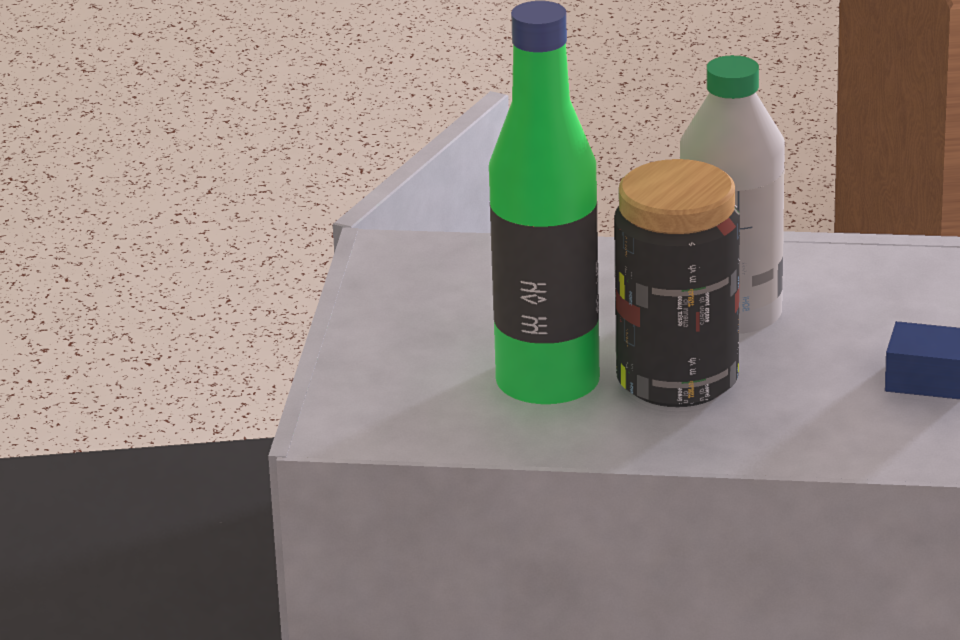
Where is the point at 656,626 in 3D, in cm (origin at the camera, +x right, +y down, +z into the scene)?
(9.9, 17.3, 195.1)

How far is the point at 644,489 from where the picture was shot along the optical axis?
1.906 meters

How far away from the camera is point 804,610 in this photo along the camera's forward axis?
6.345 ft

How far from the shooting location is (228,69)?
4.847 m

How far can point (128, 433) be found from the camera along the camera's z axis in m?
4.017

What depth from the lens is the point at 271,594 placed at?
2.300 metres

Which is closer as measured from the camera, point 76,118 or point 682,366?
point 682,366

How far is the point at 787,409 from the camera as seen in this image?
6.418ft

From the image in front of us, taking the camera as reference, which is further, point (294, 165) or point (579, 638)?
point (294, 165)

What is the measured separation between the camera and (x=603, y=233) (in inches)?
173.21

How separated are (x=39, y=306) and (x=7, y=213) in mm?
256

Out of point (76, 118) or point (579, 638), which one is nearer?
point (579, 638)

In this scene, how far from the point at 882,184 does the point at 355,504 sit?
215.6 cm

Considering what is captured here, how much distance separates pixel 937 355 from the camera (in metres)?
1.952

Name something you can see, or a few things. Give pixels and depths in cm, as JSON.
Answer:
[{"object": "jar", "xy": [677, 282], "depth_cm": 191.4}]

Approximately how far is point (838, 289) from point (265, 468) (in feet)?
1.736

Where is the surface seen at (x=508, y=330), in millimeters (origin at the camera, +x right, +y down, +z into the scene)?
(16, 6, 1955)

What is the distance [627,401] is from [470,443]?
98mm
